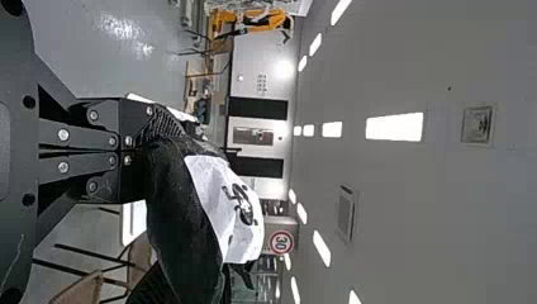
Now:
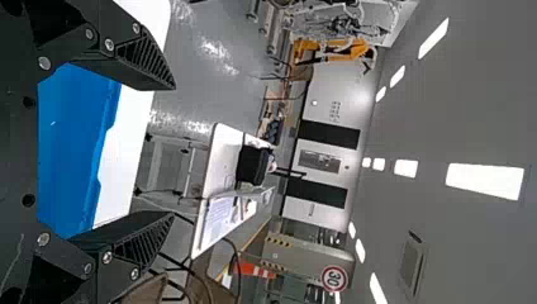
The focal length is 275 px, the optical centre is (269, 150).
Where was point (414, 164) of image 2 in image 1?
[339, 124]
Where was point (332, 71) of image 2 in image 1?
[253, 44]
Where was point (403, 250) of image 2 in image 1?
[338, 204]
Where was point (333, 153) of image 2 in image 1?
[265, 127]
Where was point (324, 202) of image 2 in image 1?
[263, 174]
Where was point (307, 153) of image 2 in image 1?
[240, 130]
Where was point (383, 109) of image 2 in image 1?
[306, 78]
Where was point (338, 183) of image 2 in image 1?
[274, 154]
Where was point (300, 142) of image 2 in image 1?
[232, 119]
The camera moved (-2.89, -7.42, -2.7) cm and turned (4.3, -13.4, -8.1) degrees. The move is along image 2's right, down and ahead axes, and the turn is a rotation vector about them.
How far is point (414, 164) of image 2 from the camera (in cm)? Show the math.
In image 1: (339, 124)
Lens distortion: small
Corrected for the turn = (339, 124) rotated by (-4.3, 13.4, 8.1) degrees = (415, 159)
Disparity in y = 159 - 164 = -5 px, too small to triangulate
Depth by eye ≈ 453.9 cm
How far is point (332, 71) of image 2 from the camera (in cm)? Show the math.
In image 1: (253, 44)
Lens distortion: small
Corrected for the turn = (253, 44) rotated by (-4.3, 13.4, 8.1) degrees = (331, 69)
Disparity in y = 69 - 71 = -2 px, too small to triangulate
Depth by eye ≈ 902.1 cm
